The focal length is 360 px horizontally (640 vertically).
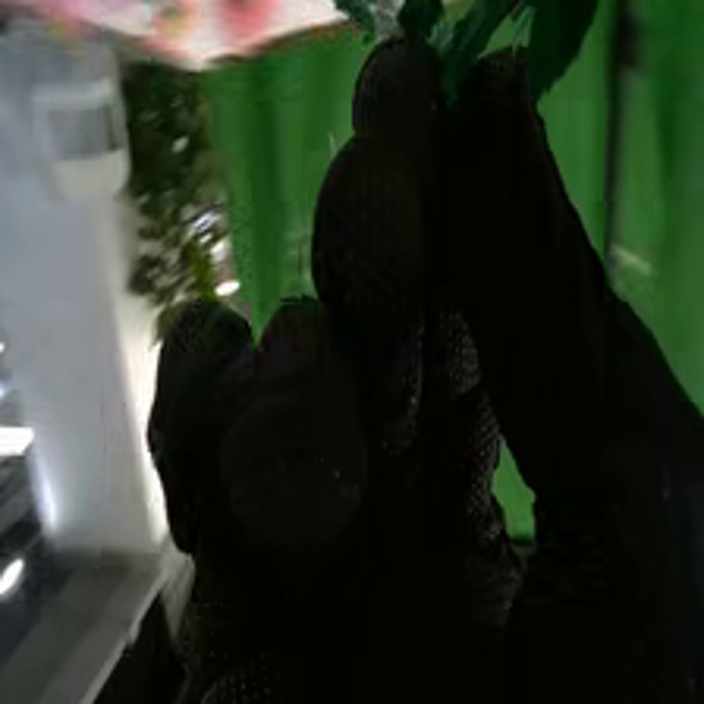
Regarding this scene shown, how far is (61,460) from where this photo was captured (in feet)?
9.34

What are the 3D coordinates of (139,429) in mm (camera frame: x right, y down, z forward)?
(-1686, 351, 2760)

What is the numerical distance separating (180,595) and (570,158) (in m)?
3.46

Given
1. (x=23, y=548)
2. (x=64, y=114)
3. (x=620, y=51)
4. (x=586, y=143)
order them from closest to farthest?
(x=620, y=51) → (x=586, y=143) → (x=64, y=114) → (x=23, y=548)

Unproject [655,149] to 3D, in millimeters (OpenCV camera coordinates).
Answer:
(959, -360, 1125)

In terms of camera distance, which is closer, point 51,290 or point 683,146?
point 683,146

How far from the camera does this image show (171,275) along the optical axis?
111.47 inches

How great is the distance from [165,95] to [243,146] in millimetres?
1668

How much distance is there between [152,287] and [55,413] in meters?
0.94

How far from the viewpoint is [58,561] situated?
3076 mm

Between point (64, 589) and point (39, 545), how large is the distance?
0.52m

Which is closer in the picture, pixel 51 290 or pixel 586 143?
pixel 586 143

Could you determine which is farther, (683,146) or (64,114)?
(64,114)

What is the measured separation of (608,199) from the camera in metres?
0.41

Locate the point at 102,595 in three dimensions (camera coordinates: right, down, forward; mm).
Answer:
(-2102, 1151, 2919)

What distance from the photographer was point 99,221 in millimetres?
2436

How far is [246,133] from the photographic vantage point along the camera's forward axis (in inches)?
55.25

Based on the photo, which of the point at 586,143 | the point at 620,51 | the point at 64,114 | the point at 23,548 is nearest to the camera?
the point at 620,51

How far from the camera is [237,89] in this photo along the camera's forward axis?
1.38 metres

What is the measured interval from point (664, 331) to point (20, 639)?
4.23 metres

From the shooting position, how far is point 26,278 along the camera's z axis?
256.2 centimetres

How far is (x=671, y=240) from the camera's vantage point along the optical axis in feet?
3.79

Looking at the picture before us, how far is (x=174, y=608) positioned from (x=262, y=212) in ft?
8.64
